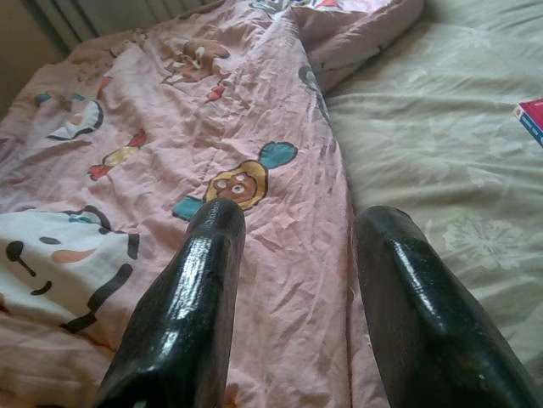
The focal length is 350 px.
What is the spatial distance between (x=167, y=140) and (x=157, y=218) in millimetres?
169

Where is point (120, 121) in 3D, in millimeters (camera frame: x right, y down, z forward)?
(-286, -157, 635)

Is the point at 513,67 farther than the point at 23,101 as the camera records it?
No

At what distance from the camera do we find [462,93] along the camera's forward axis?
0.403 meters

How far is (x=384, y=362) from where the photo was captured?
7.8cm

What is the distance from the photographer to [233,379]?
226mm

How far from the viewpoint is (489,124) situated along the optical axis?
0.348 metres

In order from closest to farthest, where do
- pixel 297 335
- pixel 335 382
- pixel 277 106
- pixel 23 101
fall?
pixel 335 382 < pixel 297 335 < pixel 277 106 < pixel 23 101

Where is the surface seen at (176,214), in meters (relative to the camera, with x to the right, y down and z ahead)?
(-0.098, 0.010, 0.344)

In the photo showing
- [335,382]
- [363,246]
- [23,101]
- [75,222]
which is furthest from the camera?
[23,101]

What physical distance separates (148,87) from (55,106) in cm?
24.9

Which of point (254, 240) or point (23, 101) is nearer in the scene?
point (254, 240)

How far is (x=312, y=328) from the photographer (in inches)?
8.82

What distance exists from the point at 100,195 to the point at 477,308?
0.431 metres

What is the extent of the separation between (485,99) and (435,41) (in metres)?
0.190

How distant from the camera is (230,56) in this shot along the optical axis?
708 mm

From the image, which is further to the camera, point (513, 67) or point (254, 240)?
point (513, 67)

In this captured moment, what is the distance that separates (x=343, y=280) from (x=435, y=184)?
5.61 inches

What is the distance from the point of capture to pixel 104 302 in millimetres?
256

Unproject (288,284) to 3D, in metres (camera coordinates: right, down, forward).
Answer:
(0.011, 0.060, 0.256)

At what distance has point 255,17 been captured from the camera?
2.588 feet

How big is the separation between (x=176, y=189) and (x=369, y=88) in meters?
0.298

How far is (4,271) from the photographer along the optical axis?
27.6 centimetres
